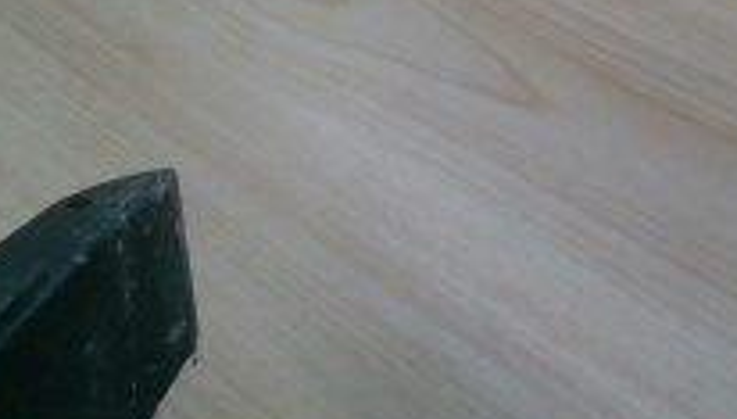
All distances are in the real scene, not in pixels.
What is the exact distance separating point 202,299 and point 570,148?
0.06 meters

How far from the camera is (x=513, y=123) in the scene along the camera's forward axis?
0.13 meters

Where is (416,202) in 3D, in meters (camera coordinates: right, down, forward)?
(0.008, -0.001, 0.130)

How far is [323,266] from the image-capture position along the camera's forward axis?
129 mm

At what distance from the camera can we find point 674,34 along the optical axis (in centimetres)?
13.4

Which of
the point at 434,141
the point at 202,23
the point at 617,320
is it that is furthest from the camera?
the point at 202,23

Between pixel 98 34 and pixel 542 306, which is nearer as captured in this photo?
pixel 542 306

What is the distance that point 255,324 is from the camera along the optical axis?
12.7 centimetres

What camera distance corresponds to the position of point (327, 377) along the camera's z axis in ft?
0.39

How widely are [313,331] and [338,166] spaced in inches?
1.18

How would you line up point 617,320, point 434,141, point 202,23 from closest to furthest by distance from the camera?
point 617,320 → point 434,141 → point 202,23

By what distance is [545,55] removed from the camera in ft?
0.46

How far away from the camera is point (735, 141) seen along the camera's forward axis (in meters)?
0.12

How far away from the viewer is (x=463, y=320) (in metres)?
0.12

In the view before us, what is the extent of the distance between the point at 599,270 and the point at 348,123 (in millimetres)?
53

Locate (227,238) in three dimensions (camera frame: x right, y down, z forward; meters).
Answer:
(-0.023, 0.005, 0.137)

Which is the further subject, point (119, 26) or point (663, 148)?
point (119, 26)

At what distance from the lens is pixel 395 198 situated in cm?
13.2

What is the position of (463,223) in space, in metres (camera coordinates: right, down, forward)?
(0.016, 0.002, 0.126)

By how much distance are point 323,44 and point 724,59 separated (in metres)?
0.08

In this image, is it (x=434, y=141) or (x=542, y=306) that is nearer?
(x=542, y=306)

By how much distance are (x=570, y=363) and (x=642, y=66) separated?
0.184 feet
